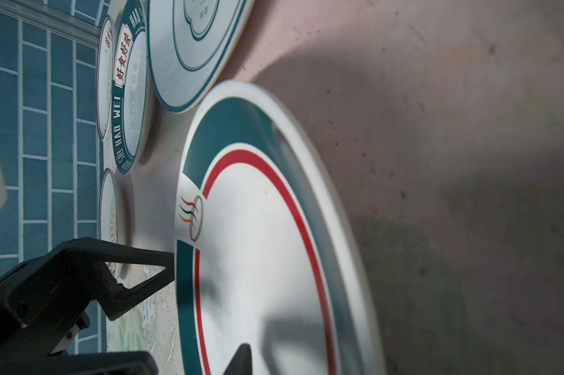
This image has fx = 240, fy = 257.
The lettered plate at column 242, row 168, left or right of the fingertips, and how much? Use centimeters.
1.9 centimeters left.
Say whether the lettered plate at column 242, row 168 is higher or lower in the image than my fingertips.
Higher.
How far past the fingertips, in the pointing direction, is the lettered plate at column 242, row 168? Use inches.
1.6 inches.
